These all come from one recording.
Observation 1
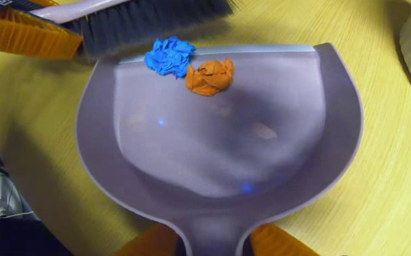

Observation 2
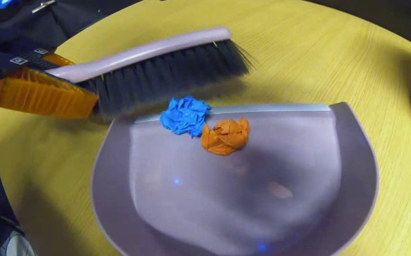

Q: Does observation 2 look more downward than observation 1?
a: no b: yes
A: a
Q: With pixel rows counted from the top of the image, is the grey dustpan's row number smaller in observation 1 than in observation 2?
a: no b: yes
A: b
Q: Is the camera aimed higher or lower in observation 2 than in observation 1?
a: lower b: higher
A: b
